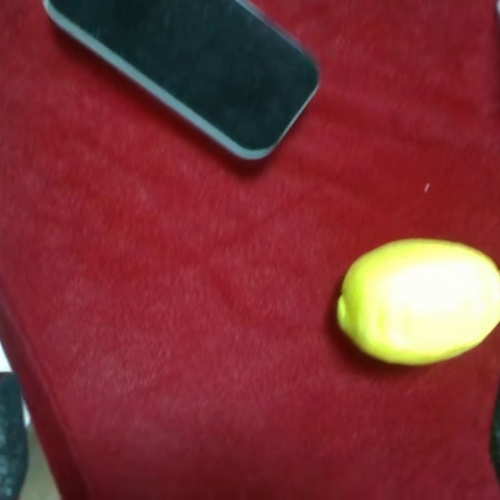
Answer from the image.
Centering the claw on the eraser block seen at (184, 65) means moving it 2.1cm to the left and 4.0cm up.
The camera depth at the lemon seen at (422, 300) is 29.7cm.
From where the picture was taken, the eraser block seen at (184, 65) is about 29.5cm away.
The lateral offset of the lemon seen at (422, 300) from the gripper fingertips is 8.8cm to the right.
